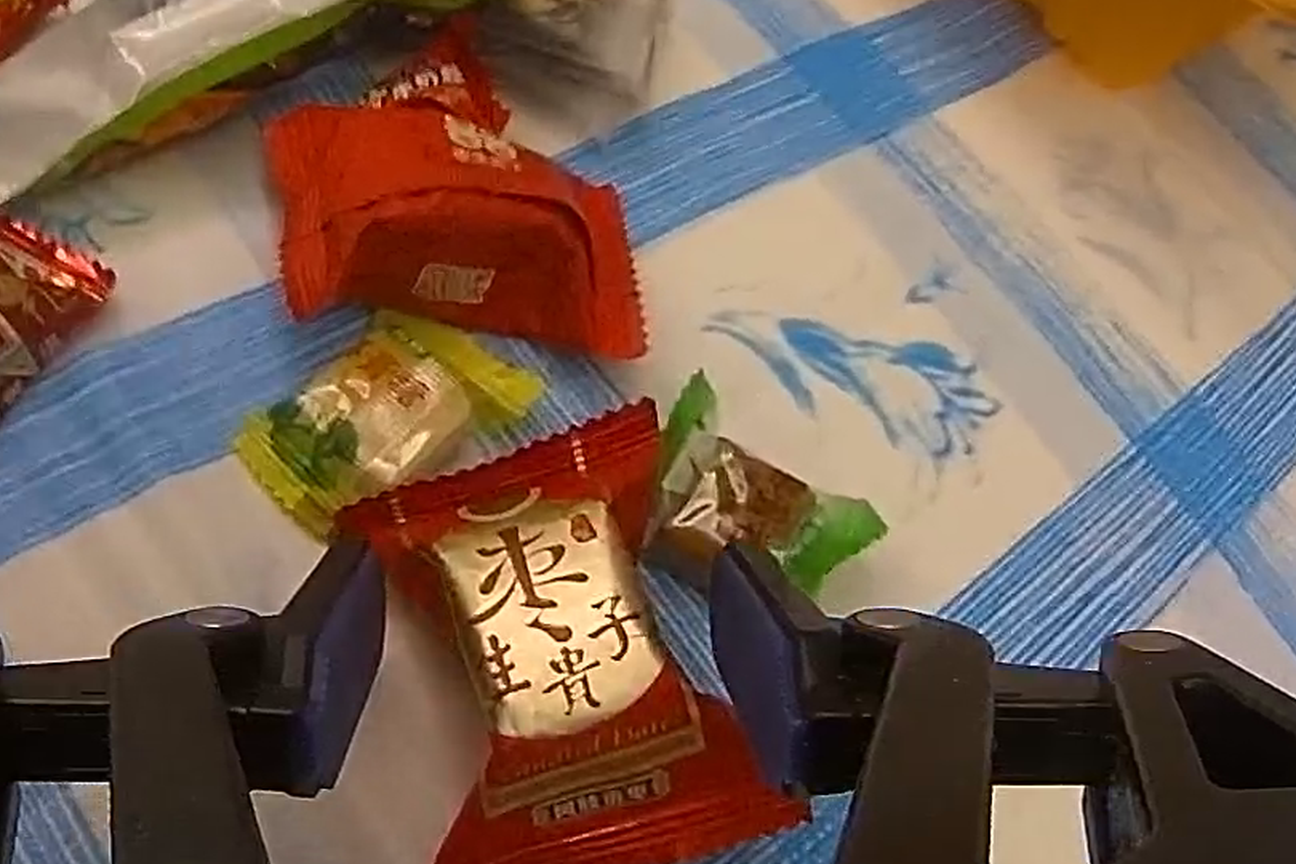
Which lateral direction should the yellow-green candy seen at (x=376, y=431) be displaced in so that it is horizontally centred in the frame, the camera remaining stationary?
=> right
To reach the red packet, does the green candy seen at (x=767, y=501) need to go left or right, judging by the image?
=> left
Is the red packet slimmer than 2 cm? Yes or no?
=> no
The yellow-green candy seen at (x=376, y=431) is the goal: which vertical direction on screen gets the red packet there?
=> down
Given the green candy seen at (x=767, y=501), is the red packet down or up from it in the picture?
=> up
